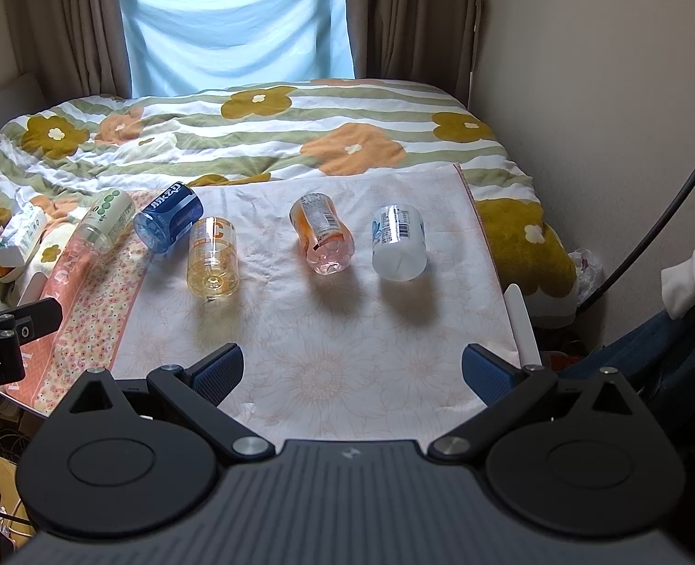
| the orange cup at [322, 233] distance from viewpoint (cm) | 35.8 |
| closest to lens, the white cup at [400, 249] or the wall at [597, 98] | white cup |
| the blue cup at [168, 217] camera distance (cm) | 38.7 |
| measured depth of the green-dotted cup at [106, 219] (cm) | 38.6 |
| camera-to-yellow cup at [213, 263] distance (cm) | 33.9 |
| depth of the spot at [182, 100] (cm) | 107.2 |
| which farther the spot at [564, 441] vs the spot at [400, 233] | spot at [400, 233] |
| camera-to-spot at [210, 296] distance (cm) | 36.6 |
